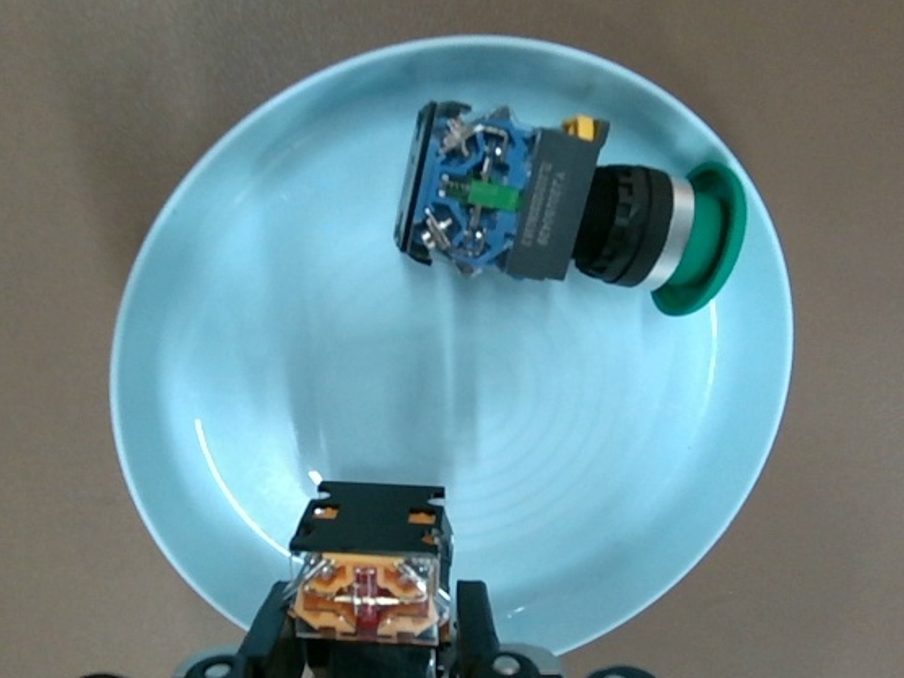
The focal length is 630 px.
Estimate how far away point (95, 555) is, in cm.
19.3
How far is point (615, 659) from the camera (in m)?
0.240
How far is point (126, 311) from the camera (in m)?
0.145
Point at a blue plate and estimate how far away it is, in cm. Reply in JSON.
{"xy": [594, 428], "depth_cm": 19.8}
